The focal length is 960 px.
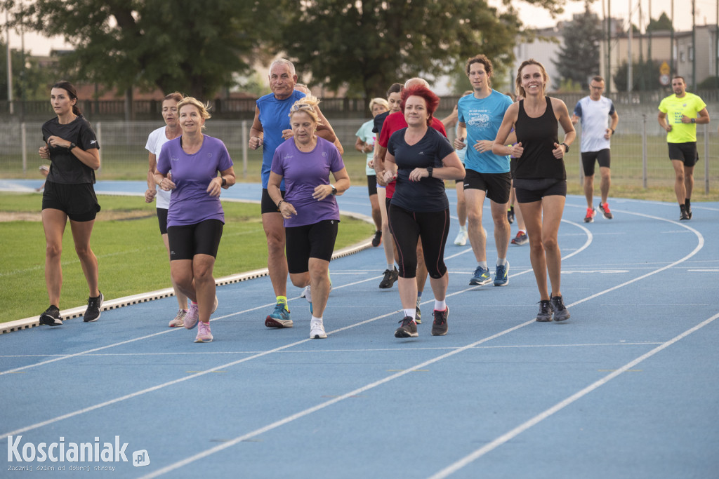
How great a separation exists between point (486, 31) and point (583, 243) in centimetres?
3640

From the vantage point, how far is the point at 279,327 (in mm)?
8414

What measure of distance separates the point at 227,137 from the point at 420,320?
28.5 metres

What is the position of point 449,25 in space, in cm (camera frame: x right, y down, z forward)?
(440, -1045, 4706)

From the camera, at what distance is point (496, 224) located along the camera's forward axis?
1053 cm

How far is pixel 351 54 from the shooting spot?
158 ft

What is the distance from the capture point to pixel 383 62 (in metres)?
48.0

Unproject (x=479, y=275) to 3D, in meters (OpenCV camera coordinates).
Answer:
(1.31, 0.40, 10.54)

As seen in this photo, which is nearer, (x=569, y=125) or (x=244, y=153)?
(x=569, y=125)

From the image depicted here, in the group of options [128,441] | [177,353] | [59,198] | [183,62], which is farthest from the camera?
[183,62]

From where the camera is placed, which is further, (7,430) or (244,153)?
(244,153)

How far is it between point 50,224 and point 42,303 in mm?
1502

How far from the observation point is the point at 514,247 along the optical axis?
14.0 metres

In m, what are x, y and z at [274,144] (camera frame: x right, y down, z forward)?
(-0.76, -0.85, 8.62)

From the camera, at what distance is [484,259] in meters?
10.6

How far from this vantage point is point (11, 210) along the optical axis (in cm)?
2217

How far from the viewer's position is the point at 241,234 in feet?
54.7

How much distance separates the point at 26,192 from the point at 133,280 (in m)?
18.4

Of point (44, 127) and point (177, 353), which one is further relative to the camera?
point (44, 127)

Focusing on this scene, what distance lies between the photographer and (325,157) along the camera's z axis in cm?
798

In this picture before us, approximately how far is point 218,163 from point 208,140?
0.74 ft

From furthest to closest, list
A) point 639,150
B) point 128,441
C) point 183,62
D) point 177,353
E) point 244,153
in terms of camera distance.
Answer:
point 183,62 > point 244,153 > point 639,150 > point 177,353 > point 128,441

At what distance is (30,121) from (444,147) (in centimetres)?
5000
